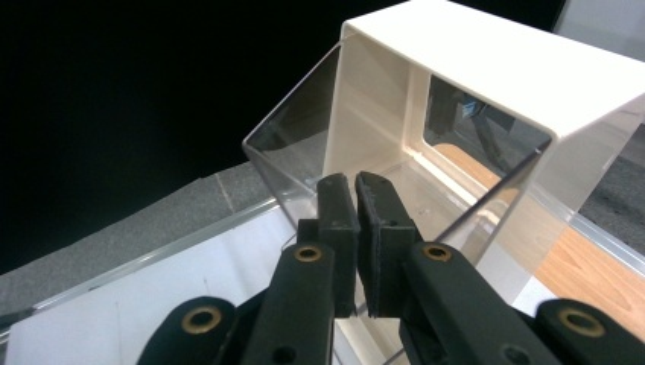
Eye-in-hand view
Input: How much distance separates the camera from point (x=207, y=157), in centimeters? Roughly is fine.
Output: about 114 cm
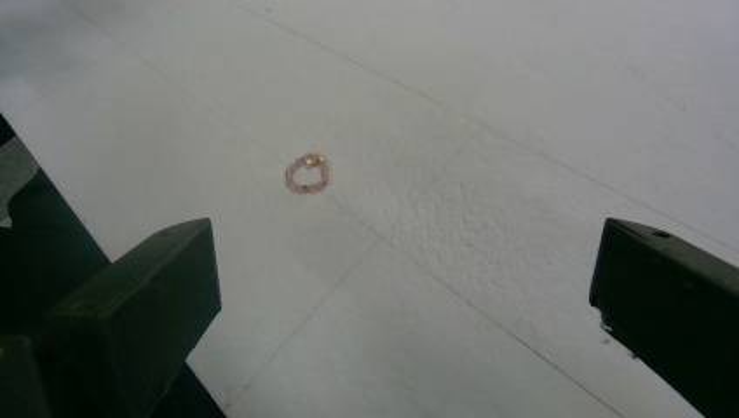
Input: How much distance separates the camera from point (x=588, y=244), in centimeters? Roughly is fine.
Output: about 18 cm
